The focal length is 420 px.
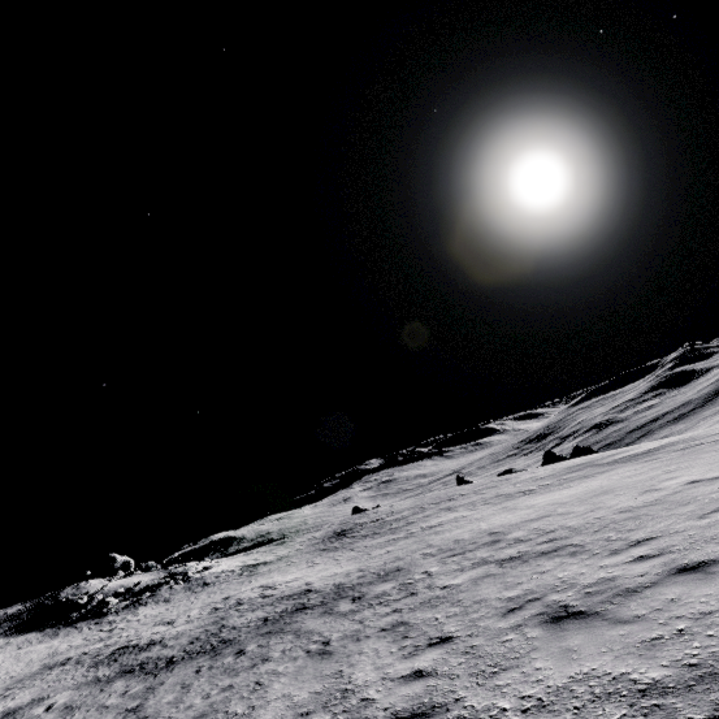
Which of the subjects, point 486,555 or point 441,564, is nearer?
point 486,555

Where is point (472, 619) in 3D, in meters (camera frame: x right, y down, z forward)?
(2.05, 4.72, 7.14)

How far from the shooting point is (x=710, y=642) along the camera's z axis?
3.73m

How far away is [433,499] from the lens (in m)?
36.8

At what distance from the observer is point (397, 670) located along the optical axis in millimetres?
6390

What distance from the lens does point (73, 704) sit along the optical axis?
13783 mm

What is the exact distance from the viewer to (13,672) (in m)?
26.1

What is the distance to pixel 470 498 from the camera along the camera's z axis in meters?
28.2

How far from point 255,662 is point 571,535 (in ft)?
28.3

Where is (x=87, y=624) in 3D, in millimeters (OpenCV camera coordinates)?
(-22476, 22411, 34931)

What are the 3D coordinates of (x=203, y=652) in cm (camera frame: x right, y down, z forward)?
(-530, 1018, 1414)

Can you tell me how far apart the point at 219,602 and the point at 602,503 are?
23.4 m

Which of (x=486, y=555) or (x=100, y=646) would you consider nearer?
(x=486, y=555)

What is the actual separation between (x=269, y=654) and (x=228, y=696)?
2031 millimetres

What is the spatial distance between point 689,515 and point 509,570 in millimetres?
3821

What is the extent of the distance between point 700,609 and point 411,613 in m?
6.16

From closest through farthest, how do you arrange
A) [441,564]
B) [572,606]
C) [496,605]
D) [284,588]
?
[572,606]
[496,605]
[441,564]
[284,588]

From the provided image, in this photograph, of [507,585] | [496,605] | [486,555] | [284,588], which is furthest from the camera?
[284,588]

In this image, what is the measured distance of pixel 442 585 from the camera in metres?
10.2

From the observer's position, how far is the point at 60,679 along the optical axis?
18.8 meters

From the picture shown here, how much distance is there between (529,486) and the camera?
23.1 meters

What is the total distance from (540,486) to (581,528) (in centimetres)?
1260

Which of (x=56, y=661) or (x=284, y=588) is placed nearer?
(x=284, y=588)
